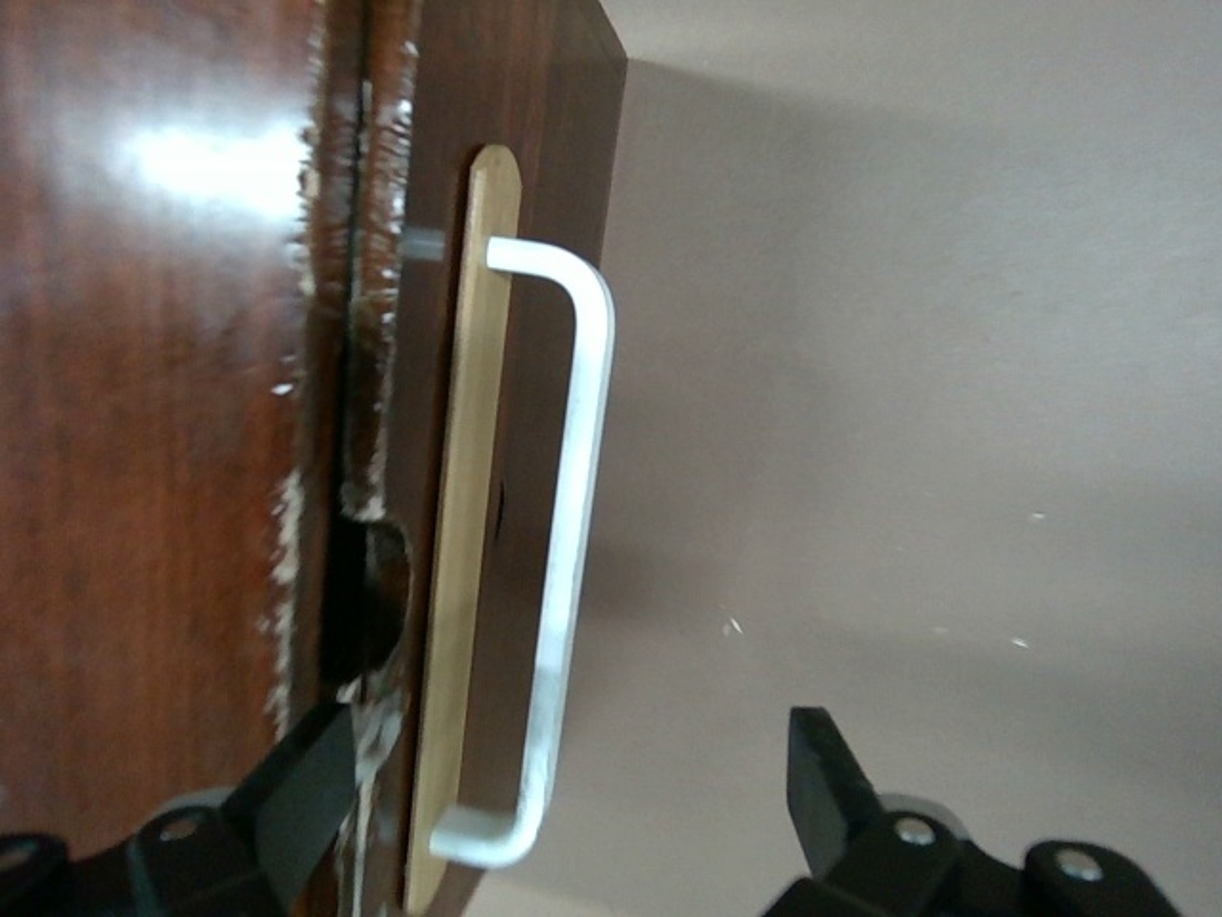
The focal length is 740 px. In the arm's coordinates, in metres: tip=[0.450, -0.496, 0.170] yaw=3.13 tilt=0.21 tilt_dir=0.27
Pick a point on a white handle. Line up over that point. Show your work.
White handle: pixel (482, 839)
Where the gripper would land: (674, 544)
Error right in the picture ≈ -0.032 m
Error up in the picture ≈ -0.043 m
Picture right, in the arm's axes = (cos(yaw), sin(yaw)) = (cos(3.13), sin(3.13)) = (-1.000, 0.012)
Picture up, in the arm's axes = (-sin(yaw), cos(yaw)) = (-0.012, -1.000)
Move = error right × picture right + error up × picture up = -0.032 × (-1.000, 0.012) + (-0.043) × (-0.012, -1.000) = (0.033, 0.043) m
New position = tip + move = (0.450, -0.496) + (0.033, 0.043) = (0.483, -0.453) m
Distance to move = √(0.033² + 0.043²) = 0.054 m
Lined up before moving (within 0.02 m)? 0.054 ≥ 0.02, so no
